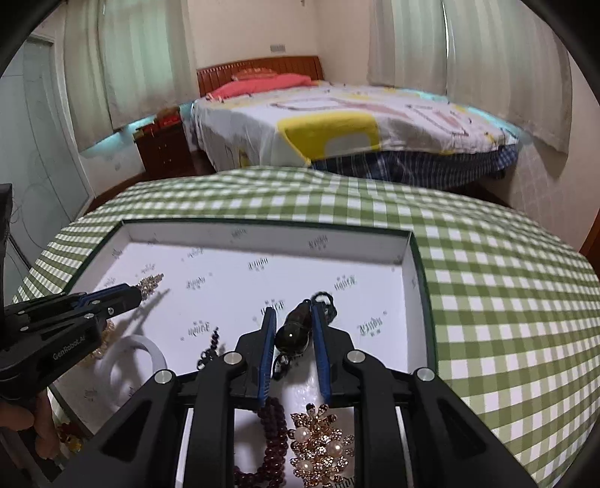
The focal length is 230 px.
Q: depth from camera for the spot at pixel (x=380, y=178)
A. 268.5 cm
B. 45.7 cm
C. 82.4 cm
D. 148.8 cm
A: B
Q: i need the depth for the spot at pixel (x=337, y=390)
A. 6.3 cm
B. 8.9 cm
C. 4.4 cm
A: A
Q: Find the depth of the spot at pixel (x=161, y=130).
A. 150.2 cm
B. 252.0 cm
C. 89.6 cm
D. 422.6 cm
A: A
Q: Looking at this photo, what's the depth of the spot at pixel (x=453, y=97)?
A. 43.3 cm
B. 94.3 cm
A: B
